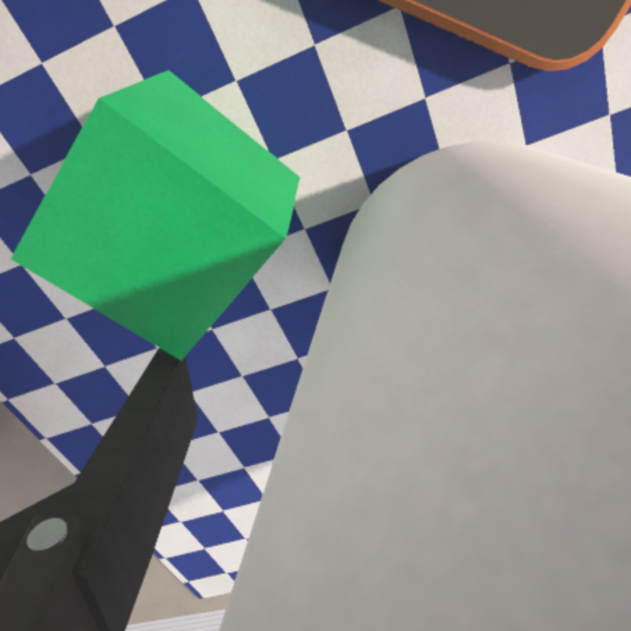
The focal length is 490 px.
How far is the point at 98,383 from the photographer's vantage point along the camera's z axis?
0.144 metres

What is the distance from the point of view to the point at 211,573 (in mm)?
196

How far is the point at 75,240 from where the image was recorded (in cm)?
8.3

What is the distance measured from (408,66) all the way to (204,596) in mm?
207

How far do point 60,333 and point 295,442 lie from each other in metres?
0.111

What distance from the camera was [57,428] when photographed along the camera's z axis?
0.509 ft

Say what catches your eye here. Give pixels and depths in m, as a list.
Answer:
- cube [160, 213]: 0.079 m
- cup [499, 447]: 0.026 m

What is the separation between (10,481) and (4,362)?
0.180 ft

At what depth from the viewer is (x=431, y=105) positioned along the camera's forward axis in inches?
3.91

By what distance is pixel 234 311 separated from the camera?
0.423 feet

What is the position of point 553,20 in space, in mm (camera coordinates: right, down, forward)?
(42, -52, 83)

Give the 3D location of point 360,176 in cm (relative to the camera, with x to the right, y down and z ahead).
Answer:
(1.0, -3.1, 10.8)

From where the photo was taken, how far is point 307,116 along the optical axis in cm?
10.2

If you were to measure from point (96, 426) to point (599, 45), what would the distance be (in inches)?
6.28

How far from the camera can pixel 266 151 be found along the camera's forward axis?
105 mm
